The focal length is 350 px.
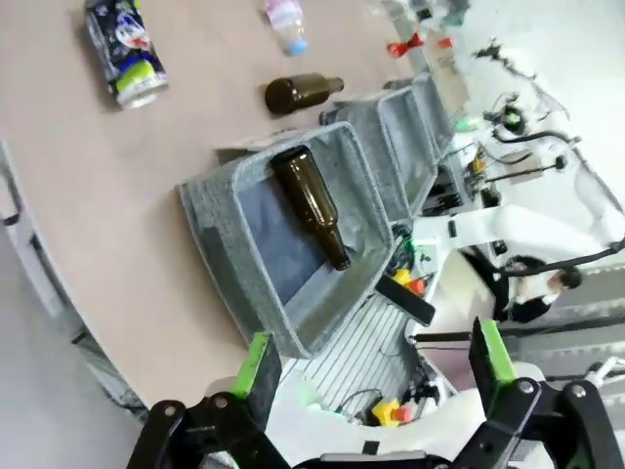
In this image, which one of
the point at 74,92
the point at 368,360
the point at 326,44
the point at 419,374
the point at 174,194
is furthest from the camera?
the point at 419,374

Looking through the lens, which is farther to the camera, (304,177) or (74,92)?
(304,177)

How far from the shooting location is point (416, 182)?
2.521 feet

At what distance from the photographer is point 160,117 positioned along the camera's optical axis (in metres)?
0.345

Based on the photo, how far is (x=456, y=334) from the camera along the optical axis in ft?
2.594

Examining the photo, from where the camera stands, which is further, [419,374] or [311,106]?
[419,374]

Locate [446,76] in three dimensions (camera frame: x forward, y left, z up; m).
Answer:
(2.040, -0.881, 1.068)

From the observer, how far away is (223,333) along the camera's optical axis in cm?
38.3

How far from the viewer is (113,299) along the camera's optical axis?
0.938 feet

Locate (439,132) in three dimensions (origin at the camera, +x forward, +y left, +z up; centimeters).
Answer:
(105.8, -41.1, 34.6)

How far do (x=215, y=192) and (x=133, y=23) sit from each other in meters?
0.196

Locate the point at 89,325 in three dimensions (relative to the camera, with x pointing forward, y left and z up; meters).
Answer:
(0.263, 0.196, -0.076)

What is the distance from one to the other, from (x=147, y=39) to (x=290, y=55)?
31.8 centimetres

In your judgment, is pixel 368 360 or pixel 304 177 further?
pixel 368 360

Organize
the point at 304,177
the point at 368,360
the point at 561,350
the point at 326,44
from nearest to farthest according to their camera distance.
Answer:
the point at 304,177
the point at 326,44
the point at 368,360
the point at 561,350

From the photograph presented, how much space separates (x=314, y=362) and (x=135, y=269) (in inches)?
19.12

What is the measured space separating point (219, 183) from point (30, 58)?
23.3cm

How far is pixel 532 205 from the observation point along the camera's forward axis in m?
3.222

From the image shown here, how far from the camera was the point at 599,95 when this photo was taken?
243.2 cm

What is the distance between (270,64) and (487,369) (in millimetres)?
530

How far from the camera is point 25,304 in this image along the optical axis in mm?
801

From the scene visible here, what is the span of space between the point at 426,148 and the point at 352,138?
13.74 inches

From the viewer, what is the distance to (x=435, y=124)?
1.053 m
